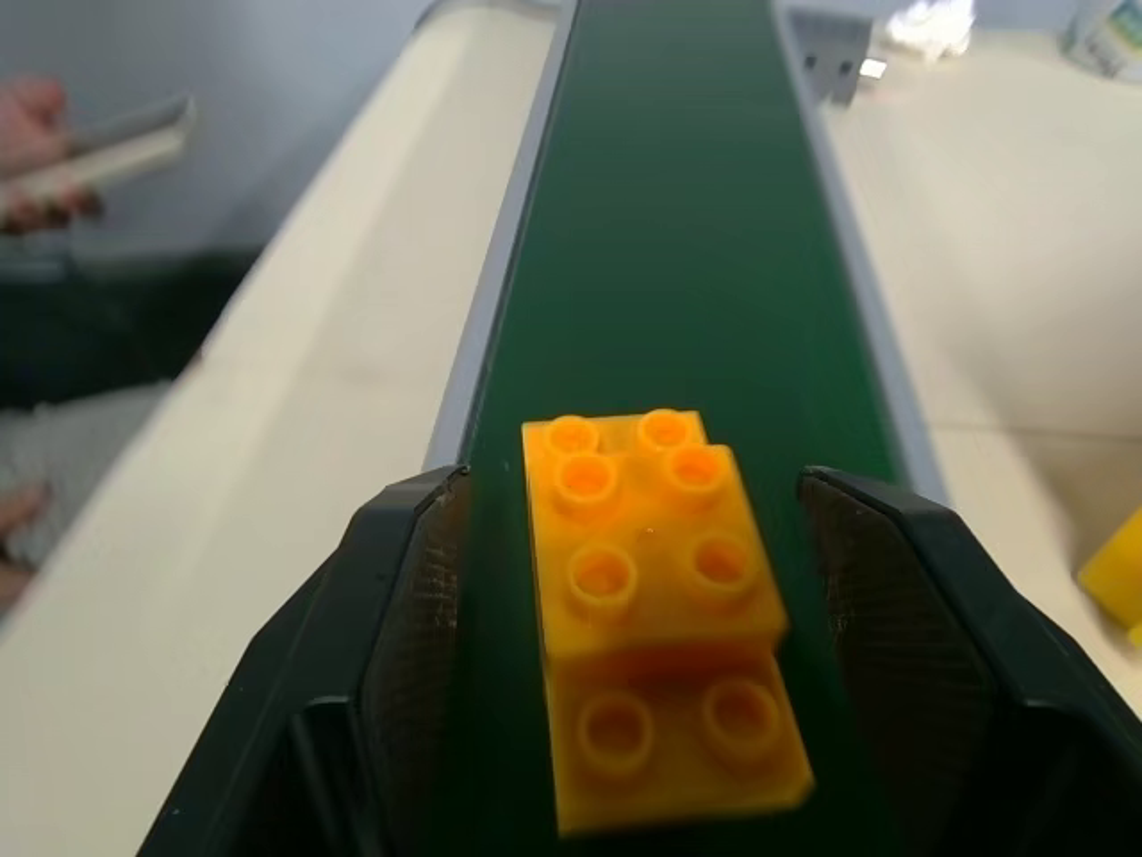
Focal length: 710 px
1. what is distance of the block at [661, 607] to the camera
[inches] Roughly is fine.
About 3 inches from the camera.
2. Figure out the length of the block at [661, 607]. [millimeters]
My estimate is 57 millimeters.
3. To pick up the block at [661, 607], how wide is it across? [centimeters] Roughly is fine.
3 centimeters, roughly.
